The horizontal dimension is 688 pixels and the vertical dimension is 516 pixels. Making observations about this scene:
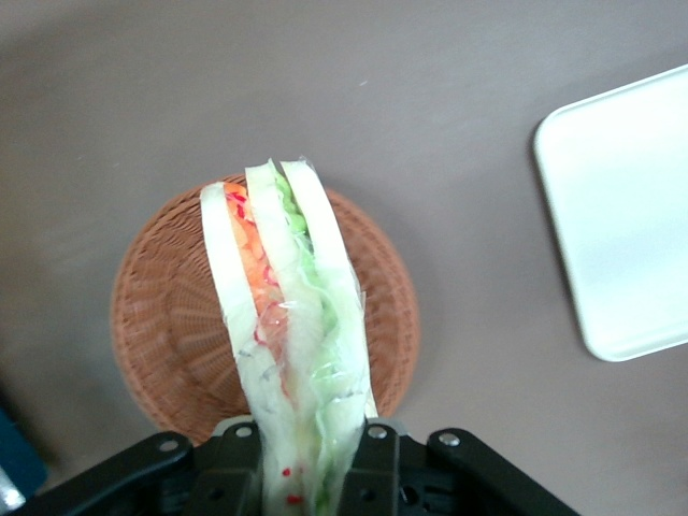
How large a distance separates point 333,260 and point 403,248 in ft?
1.015

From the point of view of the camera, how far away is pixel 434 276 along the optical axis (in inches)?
17.10

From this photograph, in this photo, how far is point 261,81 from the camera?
0.412 metres

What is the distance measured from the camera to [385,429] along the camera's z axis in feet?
0.381

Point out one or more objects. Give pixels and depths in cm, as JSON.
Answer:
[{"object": "reddish-brown wicker basket", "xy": [173, 312], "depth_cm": 43.7}, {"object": "sandwich", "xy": [285, 323], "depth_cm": 12.2}, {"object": "cream-beige tray", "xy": [624, 215], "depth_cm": 41.4}]

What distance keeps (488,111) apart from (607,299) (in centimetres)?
22.8

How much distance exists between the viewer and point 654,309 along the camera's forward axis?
42.7 cm

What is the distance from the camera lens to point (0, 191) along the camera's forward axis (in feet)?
1.444

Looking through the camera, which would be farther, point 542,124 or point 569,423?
point 569,423

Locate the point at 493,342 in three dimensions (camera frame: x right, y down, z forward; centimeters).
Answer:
(15.6, 8.4, 44.2)

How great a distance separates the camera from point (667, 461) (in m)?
0.453

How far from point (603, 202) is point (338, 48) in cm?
30.3

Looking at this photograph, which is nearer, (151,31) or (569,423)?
(151,31)

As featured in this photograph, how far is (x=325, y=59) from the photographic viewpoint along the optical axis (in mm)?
407

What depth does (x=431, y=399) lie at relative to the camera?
0.454 meters

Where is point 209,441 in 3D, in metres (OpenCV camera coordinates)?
(-0.038, 0.048, 0.113)

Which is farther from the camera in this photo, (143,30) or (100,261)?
(100,261)
